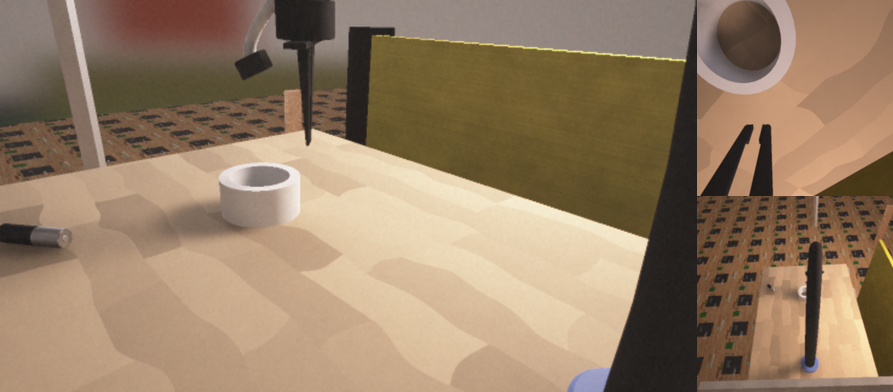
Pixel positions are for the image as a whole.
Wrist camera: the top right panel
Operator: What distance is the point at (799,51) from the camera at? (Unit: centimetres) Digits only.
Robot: 15.8
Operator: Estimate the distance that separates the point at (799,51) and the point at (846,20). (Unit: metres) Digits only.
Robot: 0.062
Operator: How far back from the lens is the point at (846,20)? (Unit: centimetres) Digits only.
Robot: 14.9
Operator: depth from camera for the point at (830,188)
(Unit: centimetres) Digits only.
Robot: 49.7
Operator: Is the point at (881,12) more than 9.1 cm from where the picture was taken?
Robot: Yes.
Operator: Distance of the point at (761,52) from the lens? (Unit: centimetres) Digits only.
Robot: 15.3
